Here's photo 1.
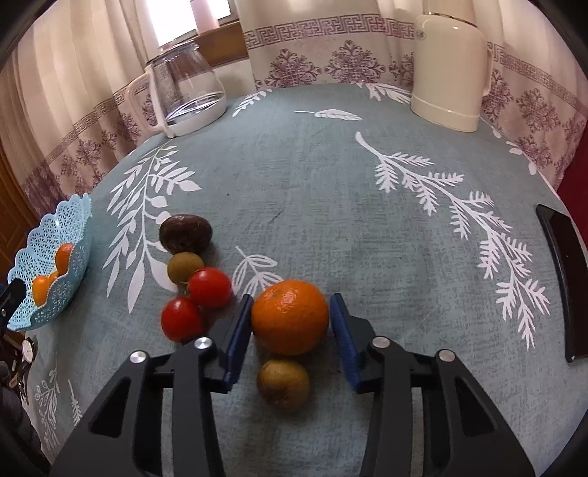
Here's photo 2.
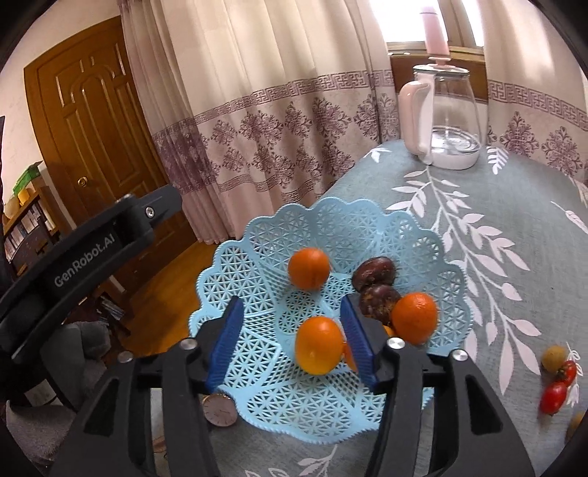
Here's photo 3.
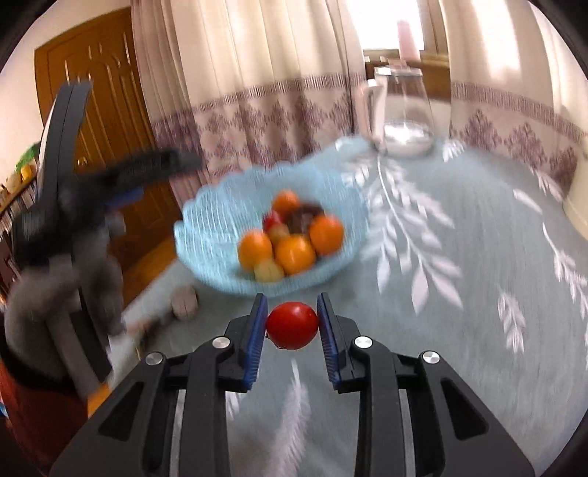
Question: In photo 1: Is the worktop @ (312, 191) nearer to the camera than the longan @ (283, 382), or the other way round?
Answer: That would be the longan.

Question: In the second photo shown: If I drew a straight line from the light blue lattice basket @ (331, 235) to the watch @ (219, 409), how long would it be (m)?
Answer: They're about 0.202 m apart.

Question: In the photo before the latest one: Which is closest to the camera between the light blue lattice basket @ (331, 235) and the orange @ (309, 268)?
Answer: The orange, I think.

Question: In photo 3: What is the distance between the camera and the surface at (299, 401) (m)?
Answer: 0.146 m.

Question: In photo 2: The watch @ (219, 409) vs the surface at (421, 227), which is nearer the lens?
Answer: The watch @ (219, 409) is nearer.

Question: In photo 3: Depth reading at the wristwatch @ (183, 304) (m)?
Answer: It's about 0.221 m away.

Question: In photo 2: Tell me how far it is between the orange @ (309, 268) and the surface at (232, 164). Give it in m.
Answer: About 1.075 m apart.

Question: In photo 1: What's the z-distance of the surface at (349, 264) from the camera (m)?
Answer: The depth is 0.142 m.

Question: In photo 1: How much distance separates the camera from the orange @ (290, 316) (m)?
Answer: Maybe 0.095 m.

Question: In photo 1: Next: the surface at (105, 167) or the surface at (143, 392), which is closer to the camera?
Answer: The surface at (143, 392), it seems.

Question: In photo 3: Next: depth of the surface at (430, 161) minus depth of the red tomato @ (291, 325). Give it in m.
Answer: Approximately 0.274 m.

